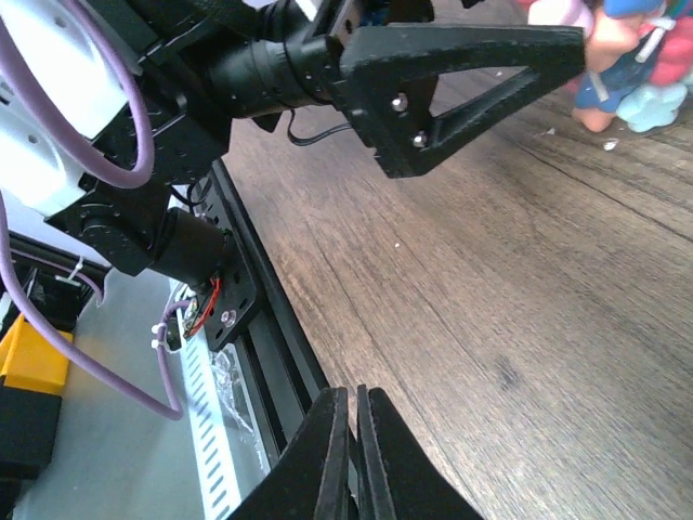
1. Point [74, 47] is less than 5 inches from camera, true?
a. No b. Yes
a
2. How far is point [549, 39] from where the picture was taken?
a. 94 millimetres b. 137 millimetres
b
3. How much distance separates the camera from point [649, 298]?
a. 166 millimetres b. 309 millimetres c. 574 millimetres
a
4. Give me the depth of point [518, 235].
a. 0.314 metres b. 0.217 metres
b
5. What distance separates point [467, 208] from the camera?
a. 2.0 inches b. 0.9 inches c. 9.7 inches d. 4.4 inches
c
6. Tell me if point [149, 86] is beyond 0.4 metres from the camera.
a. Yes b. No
b
